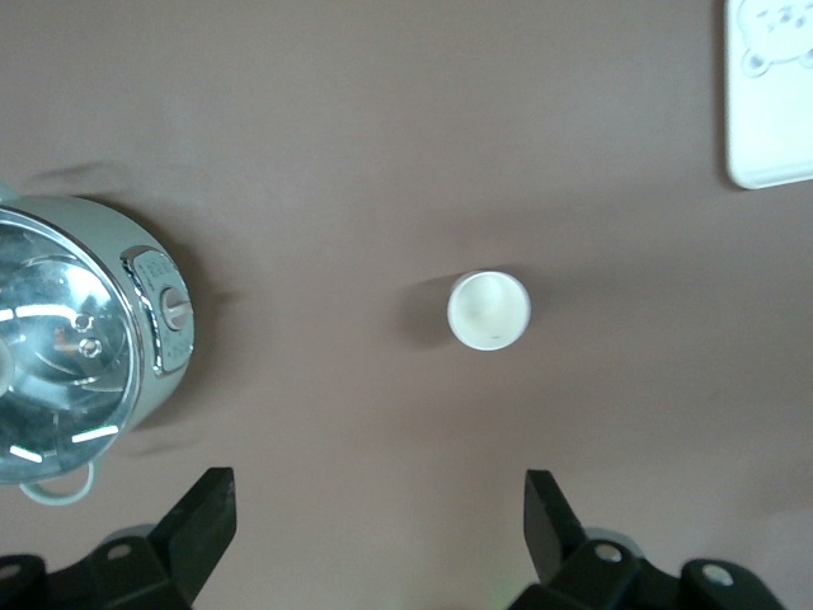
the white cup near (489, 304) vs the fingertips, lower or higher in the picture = higher
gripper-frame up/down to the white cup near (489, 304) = up by 3.5cm
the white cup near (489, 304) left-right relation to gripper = right
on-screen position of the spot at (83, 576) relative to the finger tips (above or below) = below
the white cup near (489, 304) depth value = 55.4cm
